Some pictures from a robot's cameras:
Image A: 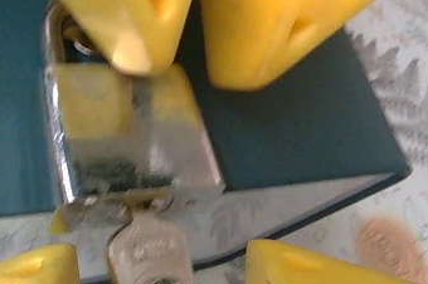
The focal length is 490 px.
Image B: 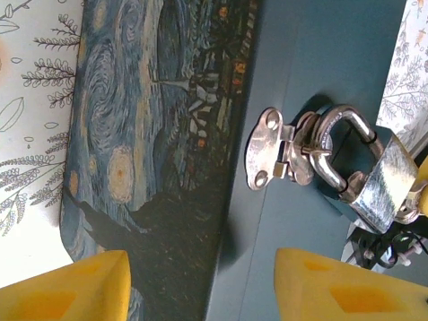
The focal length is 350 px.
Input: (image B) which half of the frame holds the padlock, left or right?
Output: right
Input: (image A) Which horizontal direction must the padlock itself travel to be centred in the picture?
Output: right
